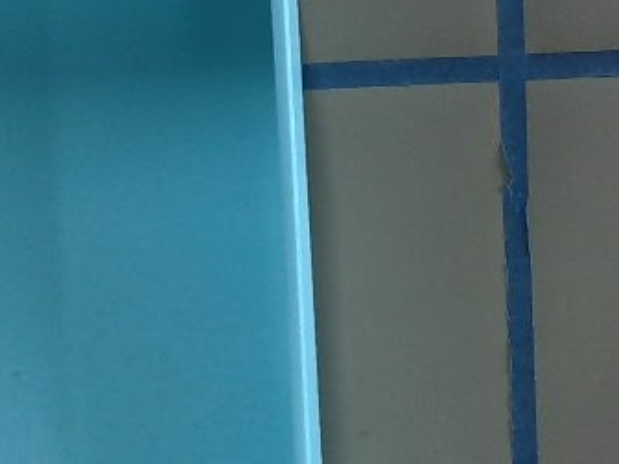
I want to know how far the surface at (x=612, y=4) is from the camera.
308mm.
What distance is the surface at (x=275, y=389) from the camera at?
339mm.
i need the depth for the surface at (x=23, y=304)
346mm.
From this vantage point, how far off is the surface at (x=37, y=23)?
333mm.
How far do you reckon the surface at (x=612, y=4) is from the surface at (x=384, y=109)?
96mm.
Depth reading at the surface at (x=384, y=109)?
323mm.
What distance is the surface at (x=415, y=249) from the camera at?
328mm.
